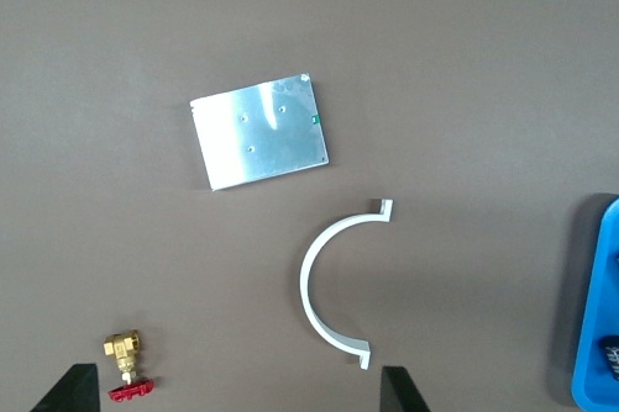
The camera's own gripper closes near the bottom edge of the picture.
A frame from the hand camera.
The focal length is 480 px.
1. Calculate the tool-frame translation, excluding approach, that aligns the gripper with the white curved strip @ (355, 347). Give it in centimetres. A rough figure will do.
Shift 11 centimetres to the right and 13 centimetres down.
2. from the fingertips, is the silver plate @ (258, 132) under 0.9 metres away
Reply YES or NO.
YES
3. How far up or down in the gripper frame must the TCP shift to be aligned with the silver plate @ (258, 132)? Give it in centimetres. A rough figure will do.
In the gripper's frame, the vertical correction needed to align with the silver plate @ (258, 132) is 12 centimetres up.
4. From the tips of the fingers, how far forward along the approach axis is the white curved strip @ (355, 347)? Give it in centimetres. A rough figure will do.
Approximately 38 centimetres.
